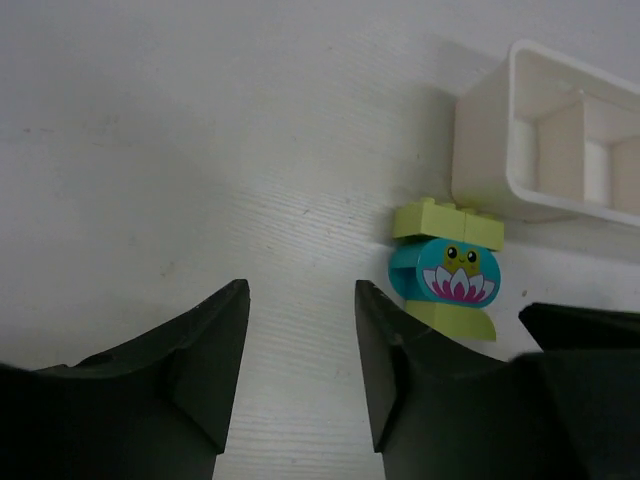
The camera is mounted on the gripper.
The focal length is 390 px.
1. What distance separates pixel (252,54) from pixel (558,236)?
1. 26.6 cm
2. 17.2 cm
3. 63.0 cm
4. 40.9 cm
1. 26.6 cm
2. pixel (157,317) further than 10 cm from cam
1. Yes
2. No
1. Yes
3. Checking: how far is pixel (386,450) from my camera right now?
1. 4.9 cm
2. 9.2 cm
2. 9.2 cm
